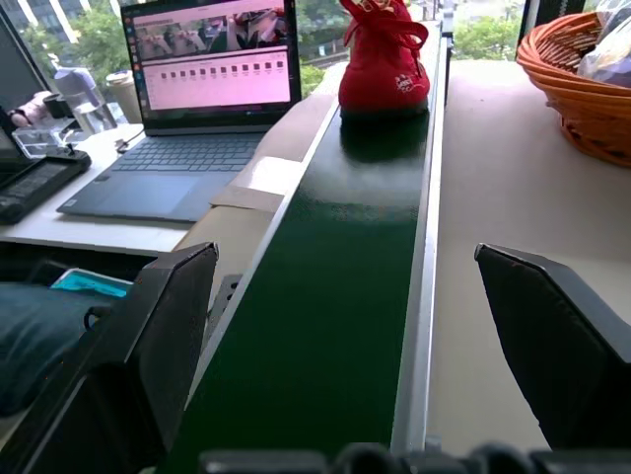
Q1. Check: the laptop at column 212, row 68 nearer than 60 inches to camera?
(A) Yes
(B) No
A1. (A)

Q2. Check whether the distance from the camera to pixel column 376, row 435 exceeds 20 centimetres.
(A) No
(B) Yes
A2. (A)

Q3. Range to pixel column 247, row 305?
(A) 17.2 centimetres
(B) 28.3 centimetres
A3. (A)

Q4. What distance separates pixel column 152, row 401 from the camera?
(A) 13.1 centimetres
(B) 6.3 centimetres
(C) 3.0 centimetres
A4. (B)

